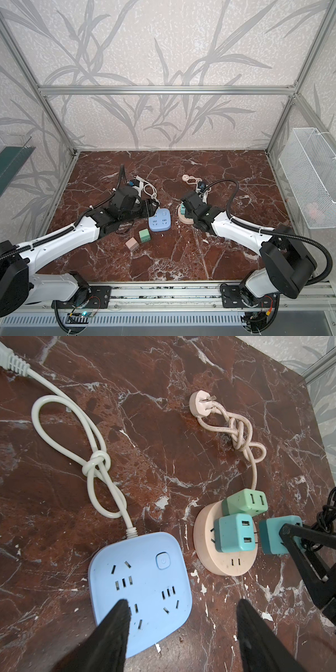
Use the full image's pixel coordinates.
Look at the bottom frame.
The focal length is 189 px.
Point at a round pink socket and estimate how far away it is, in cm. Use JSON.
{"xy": [225, 557], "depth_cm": 25.1}
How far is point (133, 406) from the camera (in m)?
0.264
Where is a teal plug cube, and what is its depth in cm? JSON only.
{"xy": [272, 538], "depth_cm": 23.1}
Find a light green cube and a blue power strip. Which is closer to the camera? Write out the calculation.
Light green cube: pixel (243, 504), depth: about 23.1 cm
Blue power strip: pixel (141, 588), depth: about 18.8 cm
Depths: 18.8 < 23.1
Answer: blue power strip
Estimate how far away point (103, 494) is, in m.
0.218
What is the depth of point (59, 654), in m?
0.169
